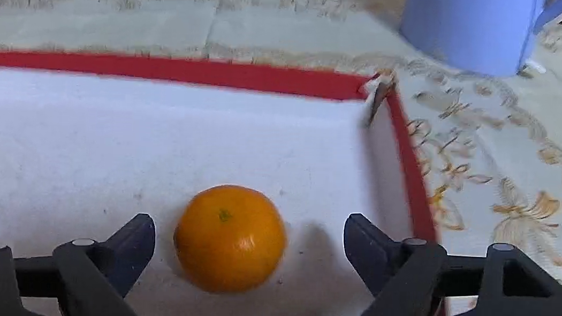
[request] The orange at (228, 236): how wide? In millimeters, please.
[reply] About 41 mm, judging by the image.
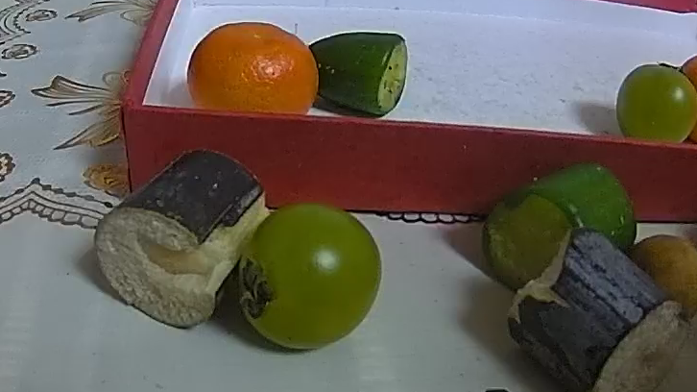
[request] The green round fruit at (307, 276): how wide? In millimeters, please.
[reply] About 32 mm, judging by the image.
